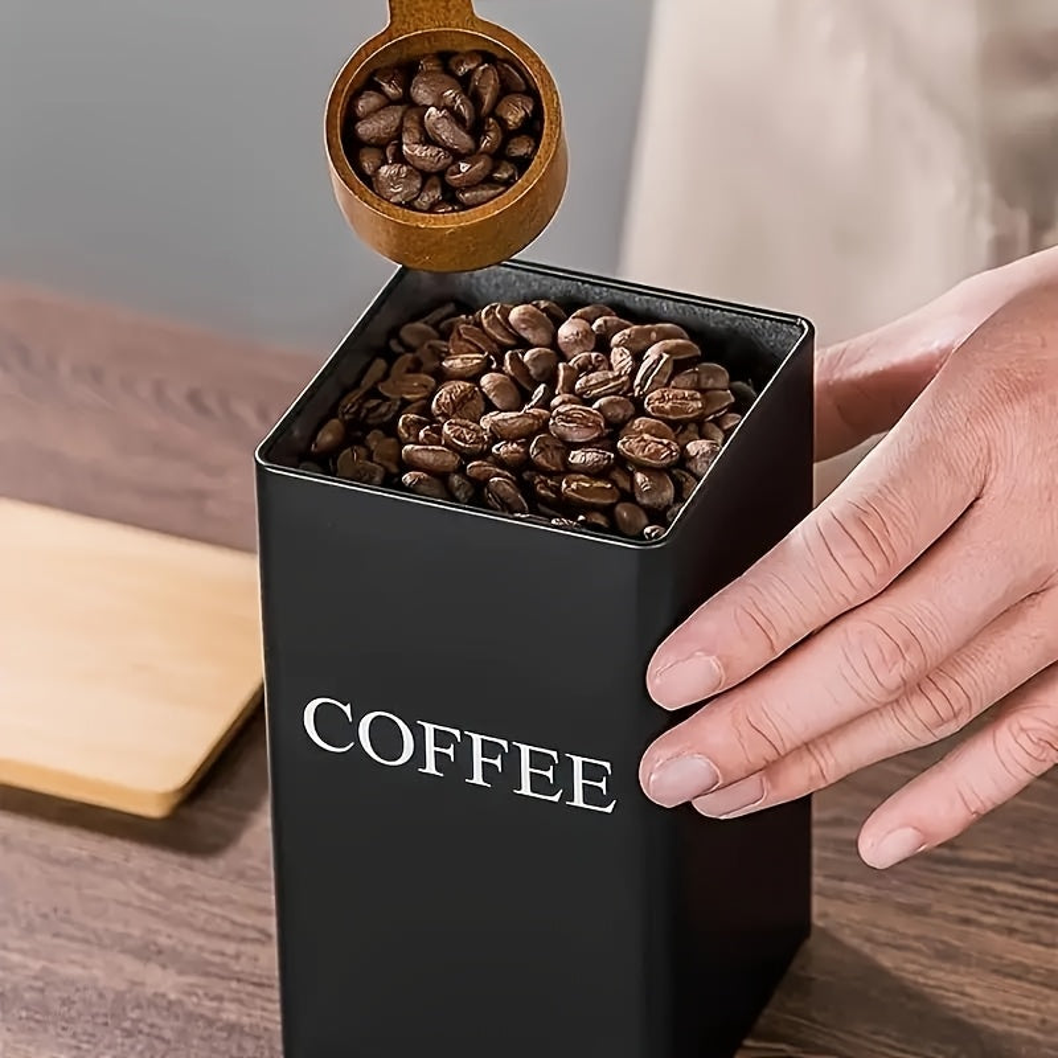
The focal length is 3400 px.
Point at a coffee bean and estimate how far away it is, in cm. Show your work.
Position in the image: (646, 336)
Edges: (610, 344), (685, 331)
Span in pixels = √((685 − 610)² + (344 − 331)²) = 76 px
Physical span ≈ 1.3 cm
Distance from the camera = focal length × physical span ÷ span in pixels = 3400 × 1.3 ÷ 76 = 58.2 cm
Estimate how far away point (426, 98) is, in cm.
53.6
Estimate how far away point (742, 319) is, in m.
0.561
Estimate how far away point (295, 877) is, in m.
0.569
